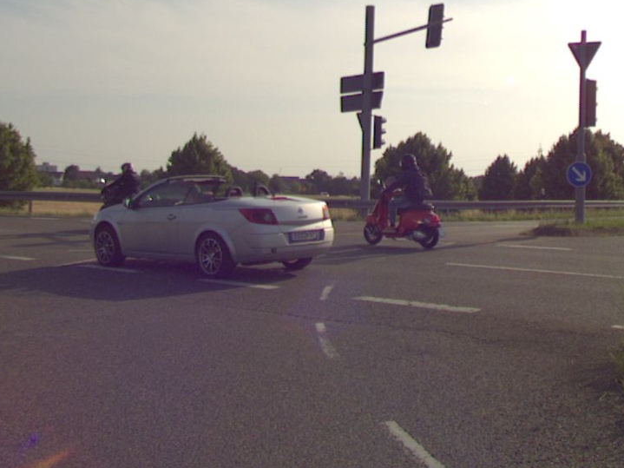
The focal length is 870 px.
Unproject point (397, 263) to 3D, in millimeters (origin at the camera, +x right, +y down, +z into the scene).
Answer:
(1378, 462, 13907)

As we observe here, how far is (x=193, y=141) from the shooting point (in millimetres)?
52727

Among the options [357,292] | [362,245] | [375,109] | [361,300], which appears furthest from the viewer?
[375,109]

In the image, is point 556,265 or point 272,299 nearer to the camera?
point 272,299

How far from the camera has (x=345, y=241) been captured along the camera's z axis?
11.2m

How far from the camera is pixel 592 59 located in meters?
20.0

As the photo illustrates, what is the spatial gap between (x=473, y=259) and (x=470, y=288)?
4082mm

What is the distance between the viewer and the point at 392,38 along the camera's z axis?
94.2 ft

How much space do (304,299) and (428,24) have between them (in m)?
19.5

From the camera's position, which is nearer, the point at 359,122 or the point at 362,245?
the point at 362,245

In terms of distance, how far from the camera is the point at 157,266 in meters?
12.9

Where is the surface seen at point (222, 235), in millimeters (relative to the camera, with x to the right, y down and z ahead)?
(-1174, 11, 11744)

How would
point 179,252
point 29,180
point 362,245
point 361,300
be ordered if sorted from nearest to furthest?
point 361,300 → point 362,245 → point 179,252 → point 29,180

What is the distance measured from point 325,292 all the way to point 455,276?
83.6 inches

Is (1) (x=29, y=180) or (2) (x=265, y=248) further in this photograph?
(1) (x=29, y=180)

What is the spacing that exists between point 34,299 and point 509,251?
28.9 ft

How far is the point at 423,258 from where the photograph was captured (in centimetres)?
1481

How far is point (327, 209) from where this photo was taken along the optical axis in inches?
433

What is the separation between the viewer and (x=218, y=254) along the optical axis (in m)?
11.8

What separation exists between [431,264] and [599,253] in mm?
3455

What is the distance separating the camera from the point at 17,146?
52.2 metres

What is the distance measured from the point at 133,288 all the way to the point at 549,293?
5221 millimetres

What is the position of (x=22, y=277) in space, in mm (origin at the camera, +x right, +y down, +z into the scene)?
(-4115, 590, 12797)
